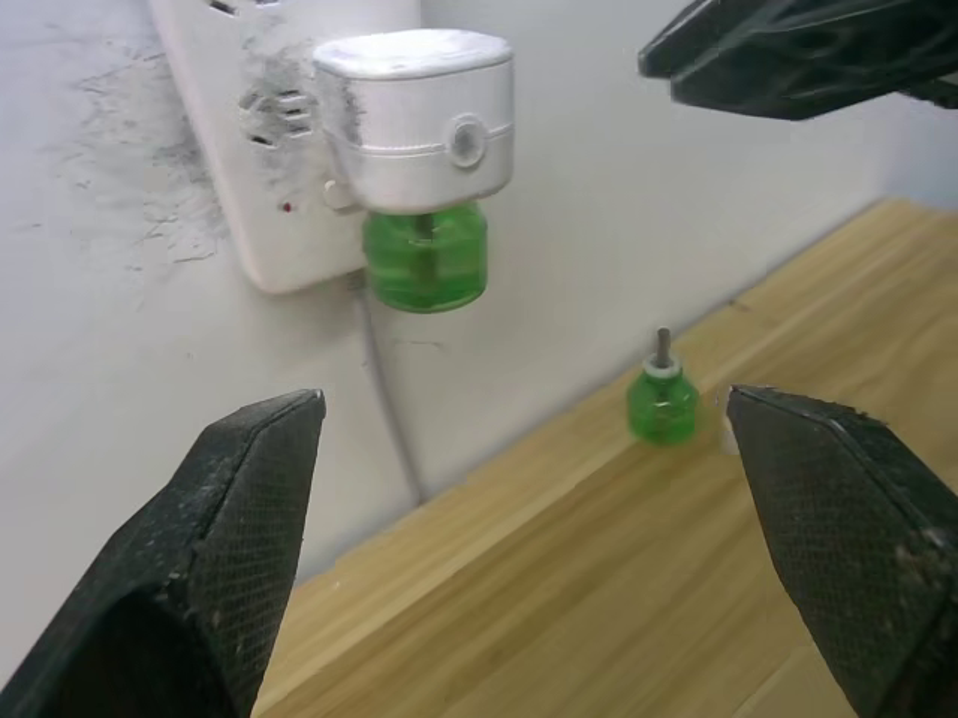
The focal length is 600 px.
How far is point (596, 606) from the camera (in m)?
0.29
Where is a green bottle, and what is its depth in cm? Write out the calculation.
Pixel: (427, 258)
Edges: (369, 267), (486, 253)
Size in the image = √((486 − 369)² + (267 − 253)²) = 118 px
True size ≈ 4.0 cm
Depth = focal length × true size ÷ size in the image = 600 × 4.0 ÷ 118 = 20.3 cm
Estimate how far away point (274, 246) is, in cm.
21.8
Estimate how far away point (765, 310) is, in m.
0.46
